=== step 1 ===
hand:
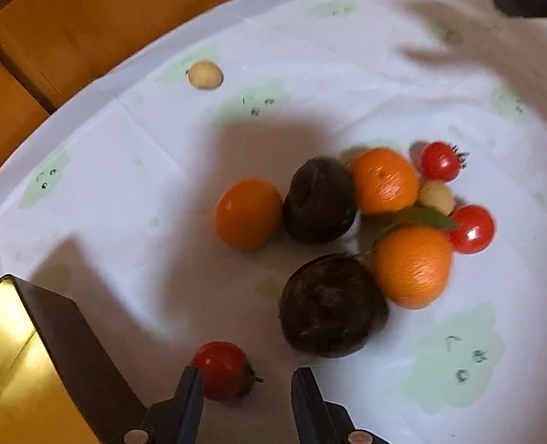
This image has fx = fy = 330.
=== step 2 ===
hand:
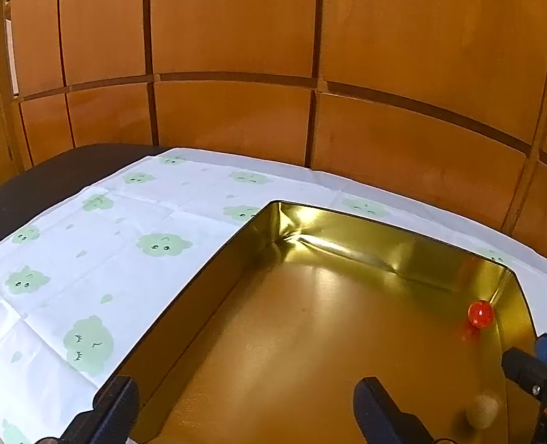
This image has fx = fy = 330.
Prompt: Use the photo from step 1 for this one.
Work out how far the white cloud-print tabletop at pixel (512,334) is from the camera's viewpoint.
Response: 5.4 in

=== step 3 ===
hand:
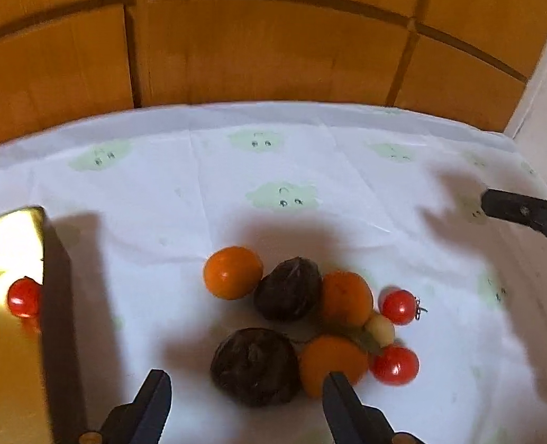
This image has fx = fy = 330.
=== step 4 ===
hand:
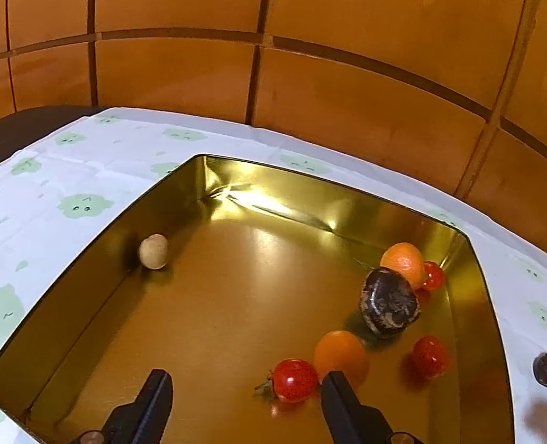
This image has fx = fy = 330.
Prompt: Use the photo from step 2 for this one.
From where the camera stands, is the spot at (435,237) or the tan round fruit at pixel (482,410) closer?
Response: the tan round fruit at pixel (482,410)

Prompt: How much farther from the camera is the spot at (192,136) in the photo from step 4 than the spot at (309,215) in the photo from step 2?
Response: 4.9 in

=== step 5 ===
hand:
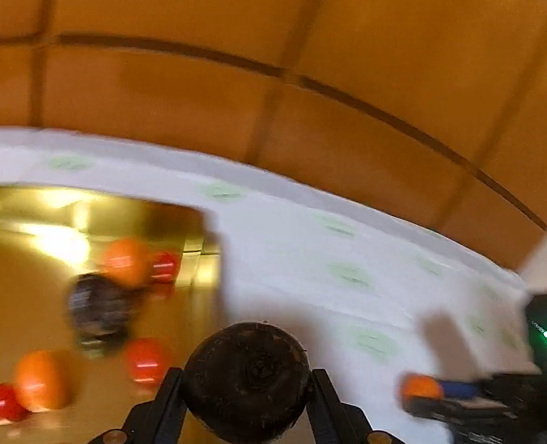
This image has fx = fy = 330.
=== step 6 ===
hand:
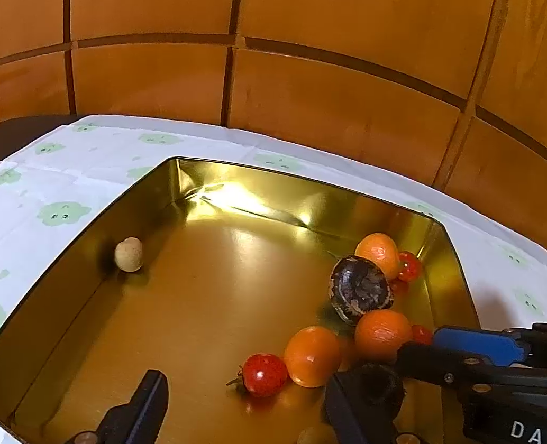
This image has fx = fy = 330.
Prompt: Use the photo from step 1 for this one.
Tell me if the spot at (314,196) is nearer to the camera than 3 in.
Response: no

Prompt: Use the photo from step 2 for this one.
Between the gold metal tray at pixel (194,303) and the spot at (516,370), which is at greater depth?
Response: the gold metal tray at pixel (194,303)

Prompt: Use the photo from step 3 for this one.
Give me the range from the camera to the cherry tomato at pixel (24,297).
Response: 6.3 in

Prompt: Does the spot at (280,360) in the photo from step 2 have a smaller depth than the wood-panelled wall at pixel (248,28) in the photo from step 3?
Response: yes

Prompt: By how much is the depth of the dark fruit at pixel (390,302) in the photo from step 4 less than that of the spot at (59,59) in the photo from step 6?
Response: 13.4 in

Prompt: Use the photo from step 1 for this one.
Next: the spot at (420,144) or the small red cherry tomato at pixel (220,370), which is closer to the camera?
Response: the small red cherry tomato at pixel (220,370)

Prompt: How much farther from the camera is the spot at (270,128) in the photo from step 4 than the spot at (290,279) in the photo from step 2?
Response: 9.7 in

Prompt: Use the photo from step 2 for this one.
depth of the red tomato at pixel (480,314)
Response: 10.2 in

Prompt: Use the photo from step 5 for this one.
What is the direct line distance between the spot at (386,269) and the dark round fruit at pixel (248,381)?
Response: 14.7 in

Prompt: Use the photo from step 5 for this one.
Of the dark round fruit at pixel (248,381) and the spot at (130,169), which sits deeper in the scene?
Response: the spot at (130,169)

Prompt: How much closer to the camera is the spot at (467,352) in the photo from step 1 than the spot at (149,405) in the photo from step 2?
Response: 1.8 in

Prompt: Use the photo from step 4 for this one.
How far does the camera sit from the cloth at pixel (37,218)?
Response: 11.1 in

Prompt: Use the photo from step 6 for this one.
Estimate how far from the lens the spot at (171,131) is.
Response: 19.9 in

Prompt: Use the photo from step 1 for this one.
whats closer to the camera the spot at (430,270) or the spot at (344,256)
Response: the spot at (430,270)

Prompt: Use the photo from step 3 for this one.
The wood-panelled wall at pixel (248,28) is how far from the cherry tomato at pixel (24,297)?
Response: 15.0 in

